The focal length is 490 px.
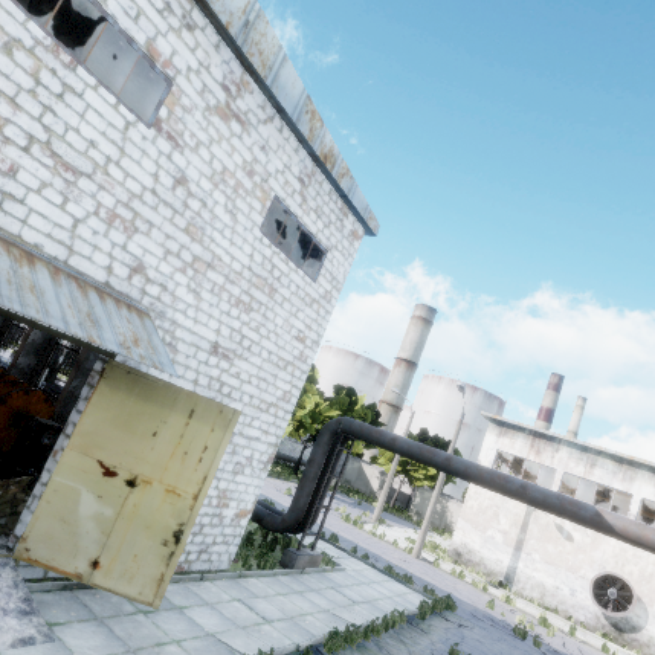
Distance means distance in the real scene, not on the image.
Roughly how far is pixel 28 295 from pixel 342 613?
39.4 feet

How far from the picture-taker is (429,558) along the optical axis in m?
30.4

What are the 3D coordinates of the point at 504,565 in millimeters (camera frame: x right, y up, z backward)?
(10862, -14682, -29933)

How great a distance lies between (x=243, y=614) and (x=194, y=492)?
4.03 meters

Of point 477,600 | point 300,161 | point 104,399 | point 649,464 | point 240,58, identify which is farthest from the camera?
point 649,464

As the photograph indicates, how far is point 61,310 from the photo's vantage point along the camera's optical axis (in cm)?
717

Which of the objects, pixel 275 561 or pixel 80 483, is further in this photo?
pixel 275 561

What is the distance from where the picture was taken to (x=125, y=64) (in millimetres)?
13072

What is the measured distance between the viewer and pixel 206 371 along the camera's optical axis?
11.5 m

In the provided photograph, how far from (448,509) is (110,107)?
167 feet

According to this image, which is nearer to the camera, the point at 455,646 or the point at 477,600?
the point at 455,646

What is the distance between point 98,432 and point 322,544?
51.2ft

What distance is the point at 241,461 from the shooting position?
13164 mm

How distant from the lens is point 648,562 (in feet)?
88.4

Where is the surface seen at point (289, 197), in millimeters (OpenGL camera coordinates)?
(-995, 3321, -12630)

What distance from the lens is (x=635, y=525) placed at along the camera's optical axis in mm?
12204

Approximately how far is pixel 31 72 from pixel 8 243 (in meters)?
2.59

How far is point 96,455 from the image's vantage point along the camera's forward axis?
8.94m

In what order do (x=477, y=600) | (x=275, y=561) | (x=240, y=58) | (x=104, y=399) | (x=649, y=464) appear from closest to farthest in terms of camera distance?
1. (x=104, y=399)
2. (x=240, y=58)
3. (x=275, y=561)
4. (x=477, y=600)
5. (x=649, y=464)

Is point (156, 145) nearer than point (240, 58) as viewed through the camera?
Yes

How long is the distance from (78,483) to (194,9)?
9.15 meters

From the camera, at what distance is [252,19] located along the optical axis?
33.4 ft

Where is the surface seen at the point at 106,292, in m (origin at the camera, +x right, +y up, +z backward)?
(-4.05, 0.63, -8.86)
